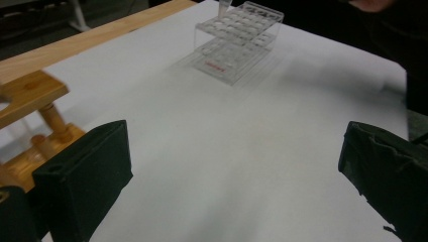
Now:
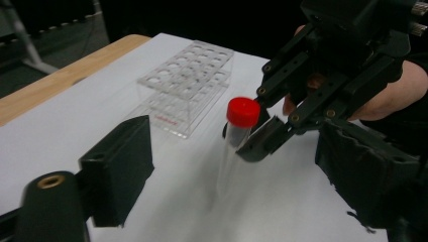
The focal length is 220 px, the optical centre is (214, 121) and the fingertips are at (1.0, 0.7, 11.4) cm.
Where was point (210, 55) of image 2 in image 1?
[260, 16]
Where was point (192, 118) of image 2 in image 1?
[238, 69]
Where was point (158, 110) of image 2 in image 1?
[210, 57]
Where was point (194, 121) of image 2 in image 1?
[238, 73]
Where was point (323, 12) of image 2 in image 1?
out of view
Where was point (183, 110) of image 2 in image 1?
[233, 59]
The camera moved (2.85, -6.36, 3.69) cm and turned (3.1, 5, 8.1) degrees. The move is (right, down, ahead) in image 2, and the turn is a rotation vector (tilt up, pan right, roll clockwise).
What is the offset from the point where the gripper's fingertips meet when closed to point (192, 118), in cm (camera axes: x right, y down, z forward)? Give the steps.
Match in image 1: (238, 69)
Lens distortion: small
With the camera's turn undone = (238, 69) rotated by (-3.1, -5, -8.1) degrees = (212, 80)
Disparity in y = 80 − 118 = -38 px
Pixels from centre = 80 − 121 = -41 px
Depth = (focal length × move down − pixels from centre × move ahead) / disparity = (220 × (-6.36) − (-41) × 3.69) / (-38) = (-1399.2 − (-151.29)) / (-38) = -1247.91 / (-38) = 32.8 cm
Right of the camera = (x − centre x) × depth / focal length = (192 − 214) × 32.8 / 220 = -3.3 cm
Down from the camera = (y − centre y) × depth / focal length = (118 − 121) × 32.8 / 220 = -0.4 cm
From the fingertips = (right, down, depth) − fingertips = (-3.3, -0.4, 32.8) − (1.0, 0.7, 11.4) = (-4.3, -1.1, 21.4) cm
Between the fingers? no
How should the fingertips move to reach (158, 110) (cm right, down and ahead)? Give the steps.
Match in image 1: (210, 57)
Lens distortion: small
With the camera's turn undone = (210, 57) rotated by (-3.1, -5, -8.1) degrees = (183, 72)
Disparity in y = 72 − 110 = -38 px
Pixels from centre = 72 − 121 = -49 px
Depth = (focal length × move down − pixels from centre × move ahead) / disparity = (220 × (-6.36) − (-49) × 3.69) / (-38) = (-1399.2 − (-180.81)) / (-38) = -1218.39 / (-38) = 32.1 cm
Right of the camera = (x − centre x) × depth / focal length = (158 − 214) × 32.1 / 220 = -8.2 cm
Down from the camera = (y − centre y) × depth / focal length = (110 − 121) × 32.1 / 220 = -1.6 cm
From the fingertips = (right, down, depth) − fingertips = (-8.2, -1.6, 32.1) − (1.0, 0.7, 11.4) = (-9.2, -2.3, 20.7) cm
Between the fingers? no
